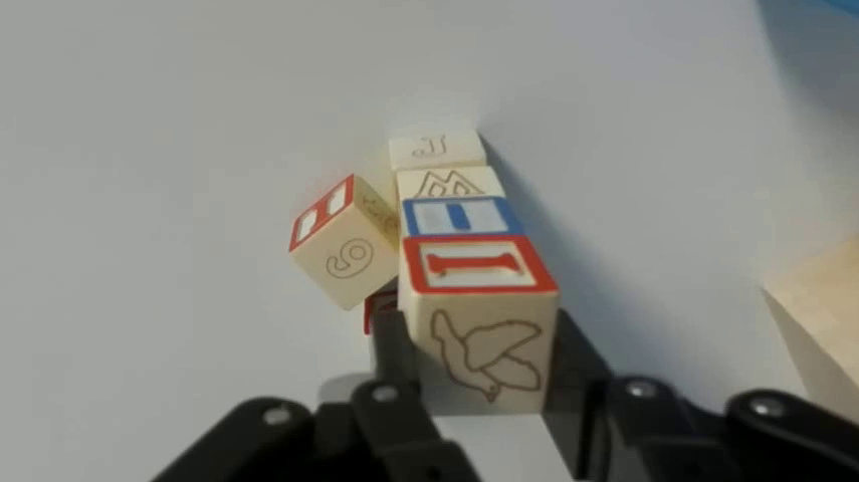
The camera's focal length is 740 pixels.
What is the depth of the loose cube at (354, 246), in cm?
26.0
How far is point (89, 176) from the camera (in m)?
0.266
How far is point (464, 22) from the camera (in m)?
0.237
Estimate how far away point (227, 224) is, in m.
0.273
